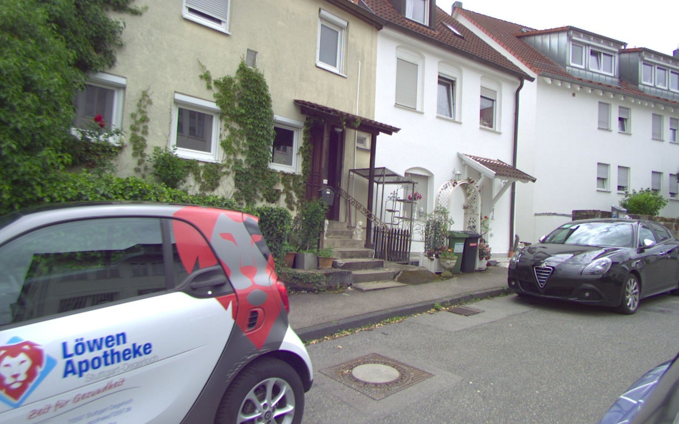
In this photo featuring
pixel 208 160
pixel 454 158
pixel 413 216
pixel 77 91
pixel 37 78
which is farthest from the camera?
pixel 454 158

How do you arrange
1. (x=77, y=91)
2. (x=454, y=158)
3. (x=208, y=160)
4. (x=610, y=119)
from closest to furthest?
1. (x=77, y=91)
2. (x=208, y=160)
3. (x=454, y=158)
4. (x=610, y=119)

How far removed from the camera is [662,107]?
18984 millimetres

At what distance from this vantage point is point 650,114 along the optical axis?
18.7 meters

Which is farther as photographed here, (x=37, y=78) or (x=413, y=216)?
(x=413, y=216)

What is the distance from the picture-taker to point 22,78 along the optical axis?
391 centimetres

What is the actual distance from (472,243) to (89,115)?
7.68 metres

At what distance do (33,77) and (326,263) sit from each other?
4.89m

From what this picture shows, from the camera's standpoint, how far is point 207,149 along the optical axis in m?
7.36

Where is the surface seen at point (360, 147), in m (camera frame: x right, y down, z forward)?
(0.51, -1.54, 9.38)

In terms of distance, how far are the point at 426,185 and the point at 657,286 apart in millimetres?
5510

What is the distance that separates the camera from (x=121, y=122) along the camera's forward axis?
240 inches

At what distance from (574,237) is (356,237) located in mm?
4595

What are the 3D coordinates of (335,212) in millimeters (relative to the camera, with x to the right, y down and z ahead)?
(-106, 15, 8978)

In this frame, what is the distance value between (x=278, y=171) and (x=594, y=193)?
15725mm

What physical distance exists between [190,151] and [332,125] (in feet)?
11.1

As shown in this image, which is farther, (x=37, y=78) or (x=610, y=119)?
(x=610, y=119)

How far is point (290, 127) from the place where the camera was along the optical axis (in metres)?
8.24

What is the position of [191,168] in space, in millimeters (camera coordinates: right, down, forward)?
(-2670, -755, 6749)

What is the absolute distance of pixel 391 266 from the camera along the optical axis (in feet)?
25.0

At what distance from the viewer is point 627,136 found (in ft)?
59.5

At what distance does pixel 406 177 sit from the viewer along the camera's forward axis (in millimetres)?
8820

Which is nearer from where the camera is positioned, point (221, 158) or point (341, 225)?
point (221, 158)
